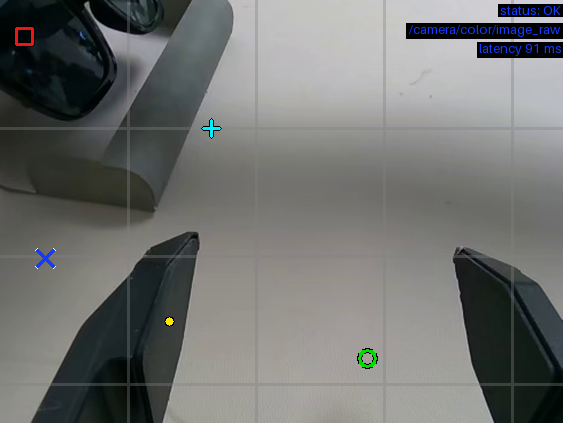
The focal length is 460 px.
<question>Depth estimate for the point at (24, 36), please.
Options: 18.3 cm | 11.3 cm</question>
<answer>18.3 cm</answer>
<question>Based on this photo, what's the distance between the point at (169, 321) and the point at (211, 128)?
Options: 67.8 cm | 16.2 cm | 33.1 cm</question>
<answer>16.2 cm</answer>
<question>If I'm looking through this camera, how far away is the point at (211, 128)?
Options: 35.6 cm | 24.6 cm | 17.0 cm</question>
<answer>24.6 cm</answer>
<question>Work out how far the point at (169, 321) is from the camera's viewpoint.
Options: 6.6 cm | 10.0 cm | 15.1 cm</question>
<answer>10.0 cm</answer>
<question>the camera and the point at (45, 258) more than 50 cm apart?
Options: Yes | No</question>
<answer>No</answer>
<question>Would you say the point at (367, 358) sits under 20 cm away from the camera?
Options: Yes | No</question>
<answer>Yes</answer>
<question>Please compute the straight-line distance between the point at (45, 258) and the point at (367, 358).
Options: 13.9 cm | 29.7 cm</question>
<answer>13.9 cm</answer>
